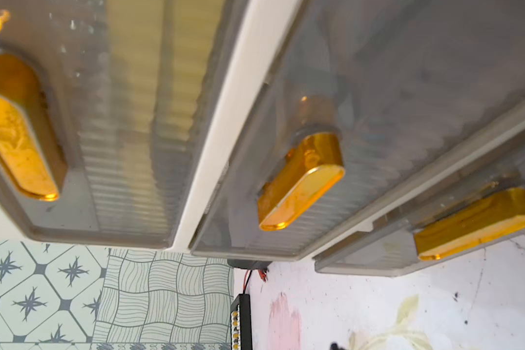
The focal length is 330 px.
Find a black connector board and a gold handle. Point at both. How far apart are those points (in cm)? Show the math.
Black connector board: at (241, 323), depth: about 54.1 cm
Gold handle: at (312, 171), depth: about 10.0 cm
Difference in the image plane: about 22.8 cm
Depth difference = 54.1 - 10.0 = 44.1 cm
Total distance = sqrt(difference in the image plane^2 + depth difference^2) = sqrt(22.8^2 + 44.1^2) = 49.6 cm
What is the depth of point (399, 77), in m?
0.082
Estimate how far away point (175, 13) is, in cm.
6.9
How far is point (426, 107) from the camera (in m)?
0.091
